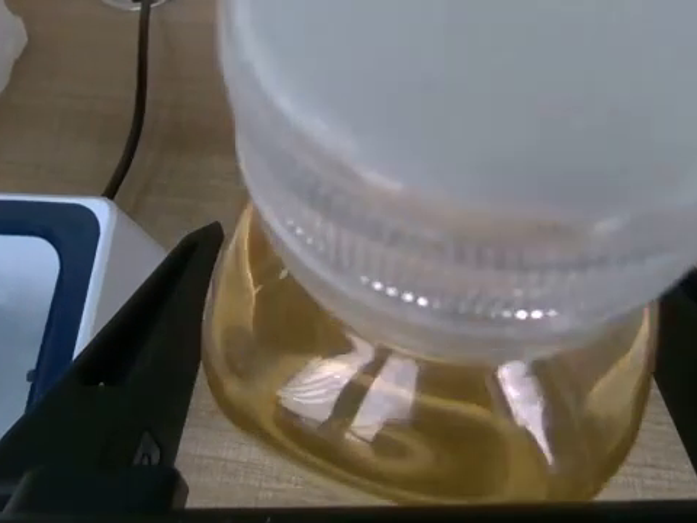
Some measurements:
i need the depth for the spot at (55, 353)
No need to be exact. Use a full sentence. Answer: The estimated depth of the spot at (55, 353) from the camera is 15 cm.
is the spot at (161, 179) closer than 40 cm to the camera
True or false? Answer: true
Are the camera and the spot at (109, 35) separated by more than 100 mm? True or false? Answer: true
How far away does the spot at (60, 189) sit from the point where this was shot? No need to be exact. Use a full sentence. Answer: From the viewpoint of this photo, the spot at (60, 189) is 24 cm away.
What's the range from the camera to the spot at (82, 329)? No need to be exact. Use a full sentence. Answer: The distance from the camera to the spot at (82, 329) is 15 cm.
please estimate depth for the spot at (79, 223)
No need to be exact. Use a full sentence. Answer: In camera coordinates, the spot at (79, 223) has a depth of 16 cm.
